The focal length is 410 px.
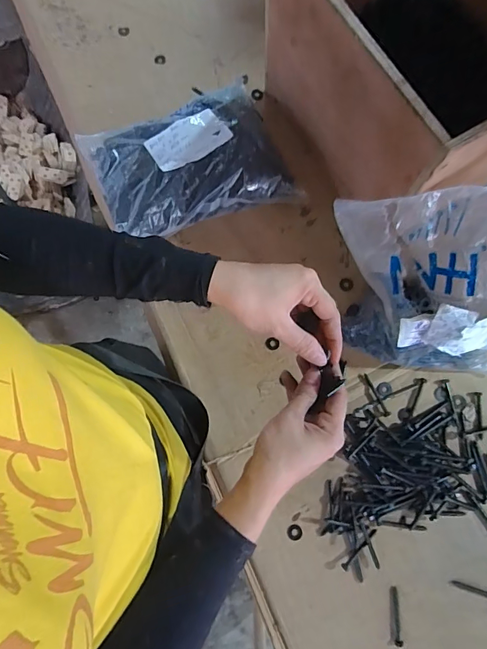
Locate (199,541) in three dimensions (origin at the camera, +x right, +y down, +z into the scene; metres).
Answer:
(-0.038, 0.187, 0.351)

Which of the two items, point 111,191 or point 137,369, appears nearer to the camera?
point 137,369

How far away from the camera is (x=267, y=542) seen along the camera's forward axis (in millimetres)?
519

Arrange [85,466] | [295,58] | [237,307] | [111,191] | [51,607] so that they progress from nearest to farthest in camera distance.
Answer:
[51,607], [85,466], [237,307], [295,58], [111,191]

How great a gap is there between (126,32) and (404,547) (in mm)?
893

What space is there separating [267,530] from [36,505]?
391 mm

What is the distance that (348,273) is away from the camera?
59.3 cm

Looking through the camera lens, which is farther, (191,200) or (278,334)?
(191,200)

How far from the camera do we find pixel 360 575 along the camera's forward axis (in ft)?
1.685

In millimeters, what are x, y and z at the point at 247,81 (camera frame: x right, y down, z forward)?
(7, -395, 654)

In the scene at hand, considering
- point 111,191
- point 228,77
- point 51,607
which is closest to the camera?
point 51,607

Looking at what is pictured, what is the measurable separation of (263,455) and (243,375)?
21.0 centimetres

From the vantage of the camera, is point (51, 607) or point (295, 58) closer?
point (51, 607)

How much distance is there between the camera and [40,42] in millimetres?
686

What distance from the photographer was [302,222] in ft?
2.005

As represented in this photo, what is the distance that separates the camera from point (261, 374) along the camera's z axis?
563 millimetres

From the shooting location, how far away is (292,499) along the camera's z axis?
0.535 meters

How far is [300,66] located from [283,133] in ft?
0.422

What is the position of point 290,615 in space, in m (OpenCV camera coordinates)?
(0.058, 0.354, 0.499)

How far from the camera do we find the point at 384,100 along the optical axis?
401 millimetres

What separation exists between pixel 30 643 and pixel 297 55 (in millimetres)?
601

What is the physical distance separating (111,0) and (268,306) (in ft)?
2.337

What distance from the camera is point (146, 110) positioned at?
2.107 feet
